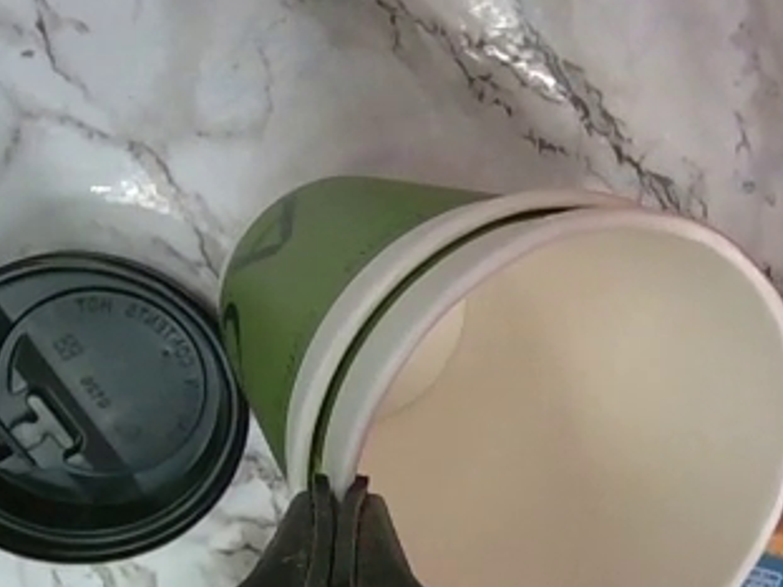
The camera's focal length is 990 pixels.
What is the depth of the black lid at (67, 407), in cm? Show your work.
Actual size ≈ 9.1 cm
Endpoints: (11, 264), (125, 555)
Size in pixels = sqrt((125 - 11)^2 + (555 - 264)^2) = 313 px
Distance = focal length * actual size / size in pixels = 990 * 9.1 / 313 = 28.8 cm
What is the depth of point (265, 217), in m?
0.240
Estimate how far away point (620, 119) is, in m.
0.269
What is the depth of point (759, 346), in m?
0.169
